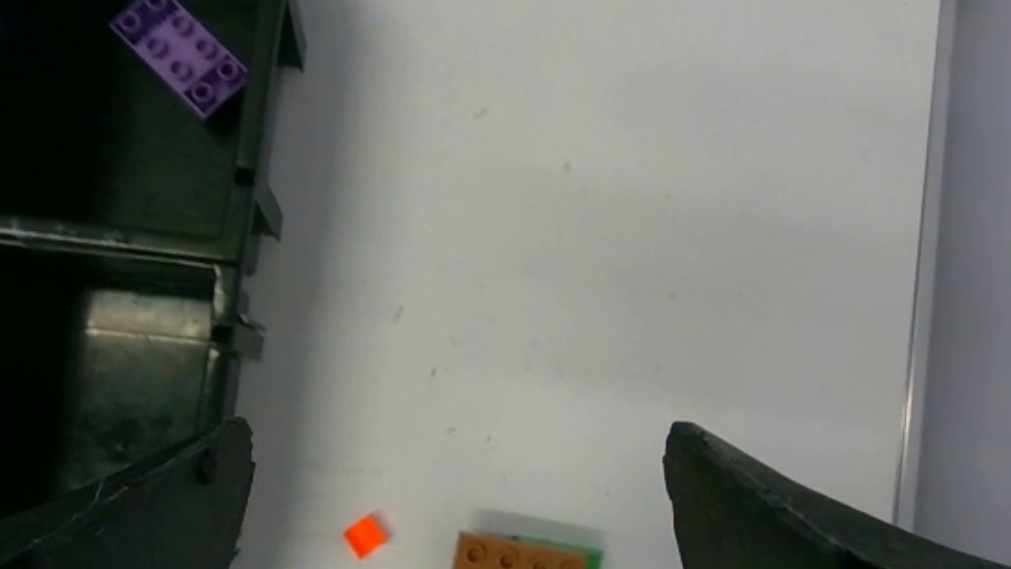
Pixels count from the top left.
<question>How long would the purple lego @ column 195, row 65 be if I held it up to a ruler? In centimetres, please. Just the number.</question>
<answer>6.2</answer>
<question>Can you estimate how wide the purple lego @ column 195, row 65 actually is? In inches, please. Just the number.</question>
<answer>1.2</answer>
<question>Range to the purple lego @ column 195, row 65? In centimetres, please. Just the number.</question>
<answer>34.1</answer>
